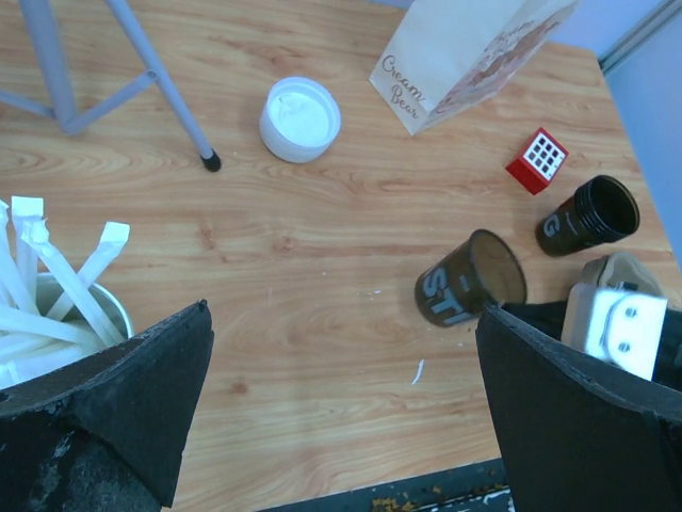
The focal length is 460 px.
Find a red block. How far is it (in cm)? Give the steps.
Pixel: (538, 160)
Endpoints: (522, 148), (553, 175)
Size in pixels = √((553 - 522)² + (175 - 148)²) = 41 px
True size ≈ 6.4 cm
Distance = focal length · true size / size in pixels = 460 · 6.4 / 41 = 71.8 cm
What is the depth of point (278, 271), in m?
0.531
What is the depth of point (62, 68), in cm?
40.3
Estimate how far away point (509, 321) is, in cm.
12.6
